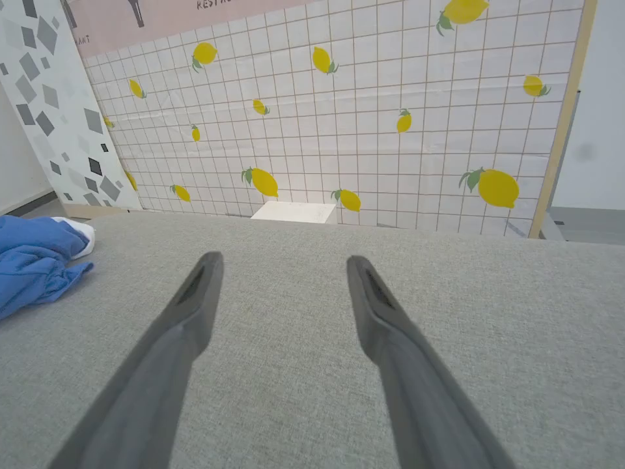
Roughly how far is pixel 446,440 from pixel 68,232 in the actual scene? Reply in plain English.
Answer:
The distance from pixel 446,440 to pixel 68,232 is 0.395 metres.
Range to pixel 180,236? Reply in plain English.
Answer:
The camera is separated from pixel 180,236 by 0.375 metres.
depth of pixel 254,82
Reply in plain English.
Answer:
The camera's distance to pixel 254,82 comes out to 0.797 metres.
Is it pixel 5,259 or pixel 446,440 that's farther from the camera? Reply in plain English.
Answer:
Between pixel 5,259 and pixel 446,440, the more distant from the lens is pixel 5,259.
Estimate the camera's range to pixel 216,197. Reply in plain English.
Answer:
From the viewpoint of this photo, pixel 216,197 is 1.037 metres away.
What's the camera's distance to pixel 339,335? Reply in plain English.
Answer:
The distance between the lens and pixel 339,335 is 0.217 metres.
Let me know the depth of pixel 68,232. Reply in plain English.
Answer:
Seen from the camera, pixel 68,232 lies at a depth of 0.322 metres.
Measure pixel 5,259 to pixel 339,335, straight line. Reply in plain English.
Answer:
Taking depth into account, pixel 5,259 and pixel 339,335 are 0.290 metres apart.
